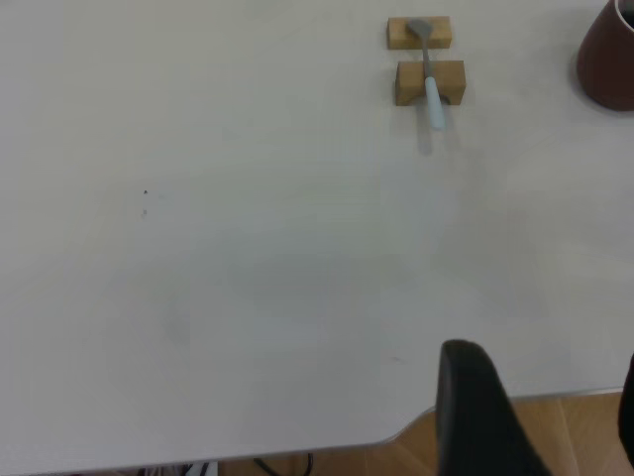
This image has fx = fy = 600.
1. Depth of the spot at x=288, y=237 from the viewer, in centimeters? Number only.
52.7
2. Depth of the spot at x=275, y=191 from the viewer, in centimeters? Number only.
54.7
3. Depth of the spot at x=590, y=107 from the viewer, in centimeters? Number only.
58.2
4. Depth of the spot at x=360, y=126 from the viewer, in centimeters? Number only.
57.8
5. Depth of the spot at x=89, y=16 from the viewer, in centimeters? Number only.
64.5
